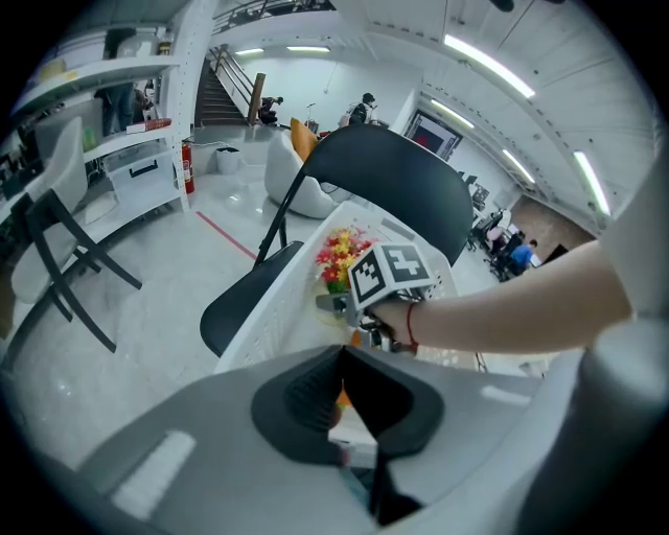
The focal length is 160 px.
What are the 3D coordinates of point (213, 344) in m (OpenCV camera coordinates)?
(-0.240, 0.148, 0.236)

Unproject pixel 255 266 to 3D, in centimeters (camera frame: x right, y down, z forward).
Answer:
(-23.4, 0.0, 41.0)

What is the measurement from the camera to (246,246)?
902mm

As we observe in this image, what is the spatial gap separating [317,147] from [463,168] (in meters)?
6.411

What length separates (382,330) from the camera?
0.213m

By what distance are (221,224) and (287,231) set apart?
487mm

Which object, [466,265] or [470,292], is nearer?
[470,292]

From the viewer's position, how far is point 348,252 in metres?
0.263

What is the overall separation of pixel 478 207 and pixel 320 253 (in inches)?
139.09

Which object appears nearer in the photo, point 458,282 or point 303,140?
point 303,140

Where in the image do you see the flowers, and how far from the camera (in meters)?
(338, 257), 0.258 meters

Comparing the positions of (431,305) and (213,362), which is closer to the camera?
(431,305)

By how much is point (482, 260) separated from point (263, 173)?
4.456 m

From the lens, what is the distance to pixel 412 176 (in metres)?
0.316

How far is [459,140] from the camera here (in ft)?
12.174

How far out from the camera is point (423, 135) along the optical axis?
437.6cm

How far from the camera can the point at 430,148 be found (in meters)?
4.543

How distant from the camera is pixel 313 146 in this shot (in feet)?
3.954
